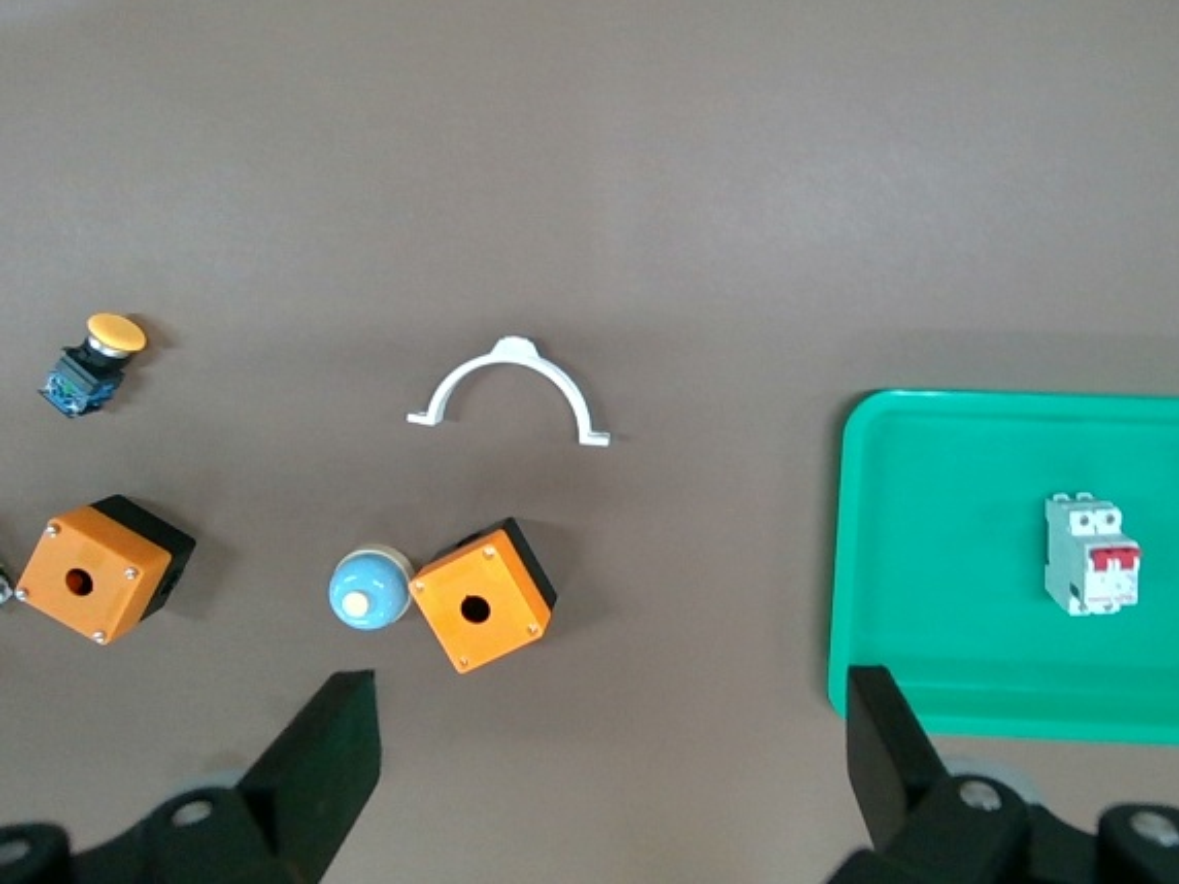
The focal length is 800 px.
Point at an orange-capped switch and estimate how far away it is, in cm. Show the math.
Pixel: (483, 594)
Edges: (432, 627), (540, 567)
Size in the image = sqrt((540 - 432)**2 + (627 - 567)**2) = 124 px
Actual size ~ 8.8 cm
Depth = focal length * actual size / size in the image = 800 * 8.8 / 124 = 56.8 cm
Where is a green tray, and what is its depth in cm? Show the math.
Pixel: (951, 472)
Edges: (1064, 736), (1080, 397)
Size in the image = sqrt((1080 - 1064)**2 + (736 - 397)**2) = 339 px
Actual size ~ 26.1 cm
Depth = focal length * actual size / size in the image = 800 * 26.1 / 339 = 61.6 cm
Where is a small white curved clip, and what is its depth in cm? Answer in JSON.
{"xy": [516, 349], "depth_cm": 58.7}
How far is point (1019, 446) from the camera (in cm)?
59.2
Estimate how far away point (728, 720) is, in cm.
64.1
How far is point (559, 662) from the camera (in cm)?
64.1
